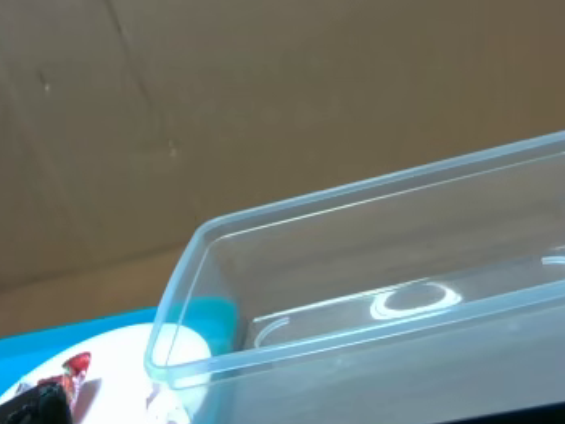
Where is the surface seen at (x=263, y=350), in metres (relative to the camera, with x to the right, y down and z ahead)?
(-0.009, 0.069, 0.259)

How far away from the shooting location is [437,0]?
1.738 feet

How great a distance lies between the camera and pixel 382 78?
22.29 inches

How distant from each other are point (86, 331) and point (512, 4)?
538mm

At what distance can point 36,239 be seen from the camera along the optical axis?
0.667 metres

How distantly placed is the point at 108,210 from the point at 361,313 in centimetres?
36.3

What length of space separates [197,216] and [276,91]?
183 millimetres

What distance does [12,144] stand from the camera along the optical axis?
2.010ft

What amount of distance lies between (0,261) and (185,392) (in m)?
0.506

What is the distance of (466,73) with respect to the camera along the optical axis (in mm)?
560

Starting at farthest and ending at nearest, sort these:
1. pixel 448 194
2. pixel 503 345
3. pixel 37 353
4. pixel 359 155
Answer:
1. pixel 359 155
2. pixel 37 353
3. pixel 448 194
4. pixel 503 345

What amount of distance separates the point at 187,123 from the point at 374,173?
22.2cm

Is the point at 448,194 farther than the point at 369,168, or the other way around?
the point at 369,168

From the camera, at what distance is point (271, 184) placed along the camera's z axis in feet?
2.052

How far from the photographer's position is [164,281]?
58.5 centimetres

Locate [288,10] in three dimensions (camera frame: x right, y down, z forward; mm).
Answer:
(8, -206, 539)

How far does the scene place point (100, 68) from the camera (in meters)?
0.571

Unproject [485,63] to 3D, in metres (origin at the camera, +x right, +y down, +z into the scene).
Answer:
(0.221, -0.161, 0.555)

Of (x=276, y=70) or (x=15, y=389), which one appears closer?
(x=15, y=389)

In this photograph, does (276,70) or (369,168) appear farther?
(369,168)

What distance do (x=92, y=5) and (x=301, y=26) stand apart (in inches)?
8.38

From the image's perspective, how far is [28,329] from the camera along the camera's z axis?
1.896ft

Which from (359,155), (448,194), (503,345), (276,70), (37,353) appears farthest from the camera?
(359,155)
